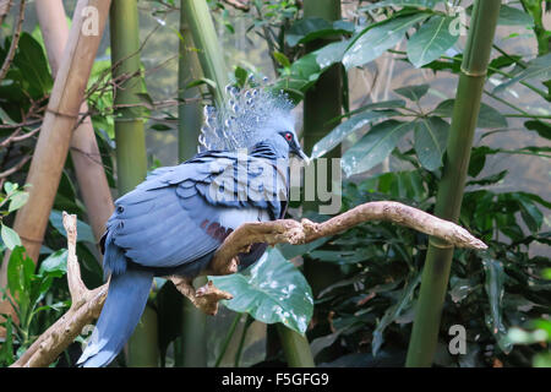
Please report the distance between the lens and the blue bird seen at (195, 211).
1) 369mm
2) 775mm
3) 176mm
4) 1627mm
4
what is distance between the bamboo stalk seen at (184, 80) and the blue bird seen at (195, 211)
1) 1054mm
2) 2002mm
1
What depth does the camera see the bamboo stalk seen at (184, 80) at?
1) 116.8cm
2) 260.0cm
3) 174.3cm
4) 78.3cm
2
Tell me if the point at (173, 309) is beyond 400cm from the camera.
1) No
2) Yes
1
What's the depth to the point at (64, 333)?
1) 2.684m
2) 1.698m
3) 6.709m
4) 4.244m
2
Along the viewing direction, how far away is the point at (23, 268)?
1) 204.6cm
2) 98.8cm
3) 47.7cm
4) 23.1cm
1
